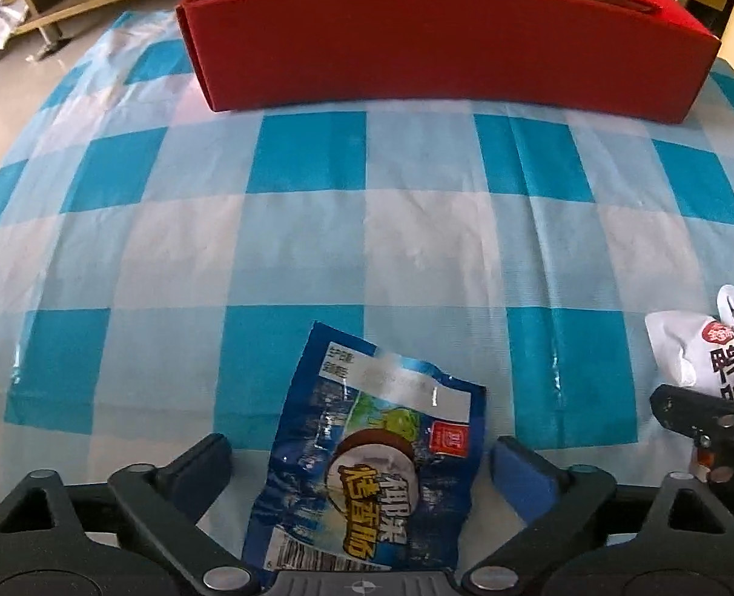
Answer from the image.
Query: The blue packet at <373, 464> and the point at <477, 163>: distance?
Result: It comes to 0.146m.
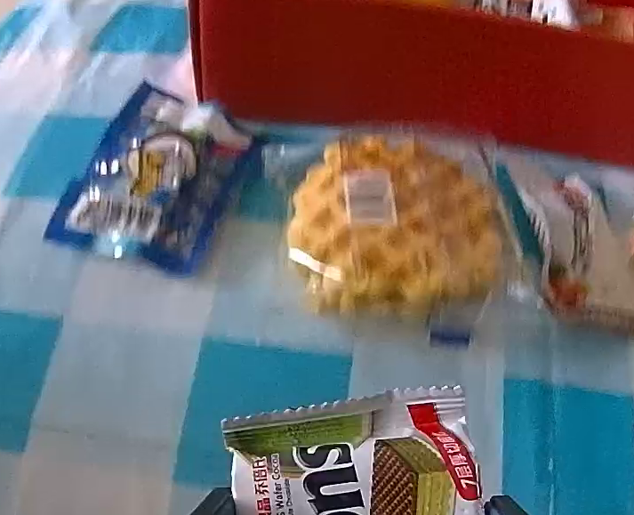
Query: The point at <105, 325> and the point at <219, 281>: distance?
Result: It comes to 0.047m.
